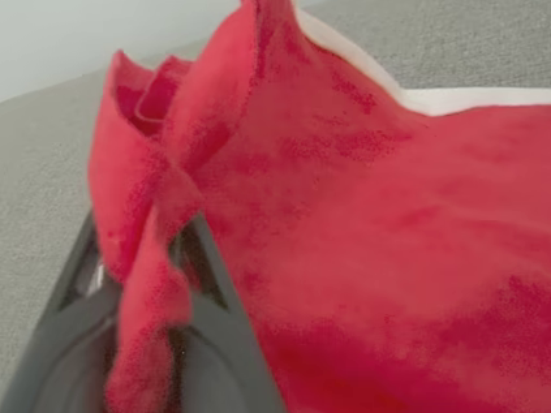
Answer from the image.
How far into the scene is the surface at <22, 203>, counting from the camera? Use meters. It's about 0.370 m away.
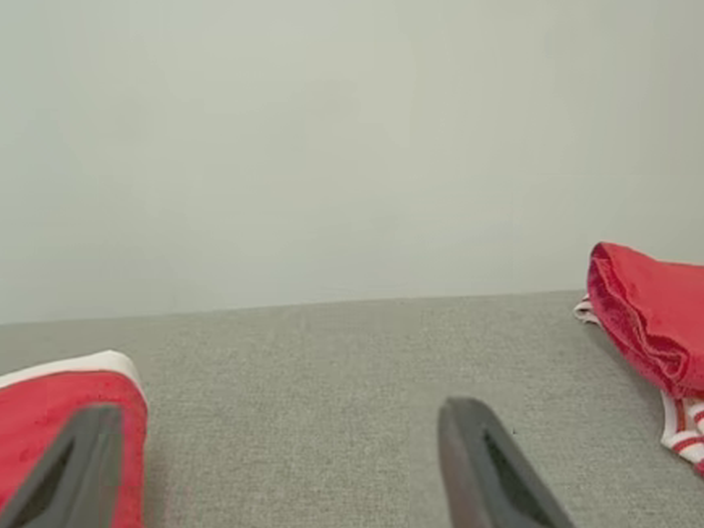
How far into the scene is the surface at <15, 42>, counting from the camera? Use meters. It's about 0.604 m away.
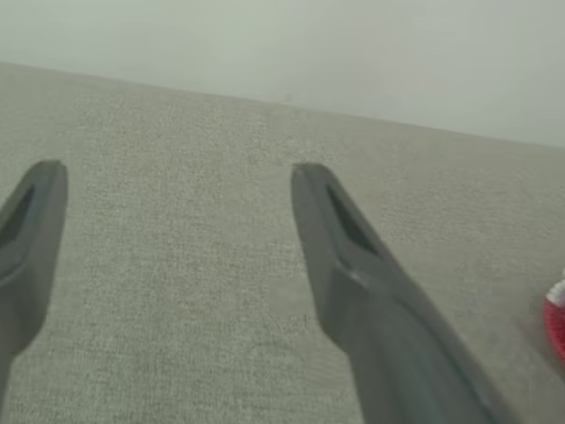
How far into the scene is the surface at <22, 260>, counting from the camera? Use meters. It's about 0.079 m away.
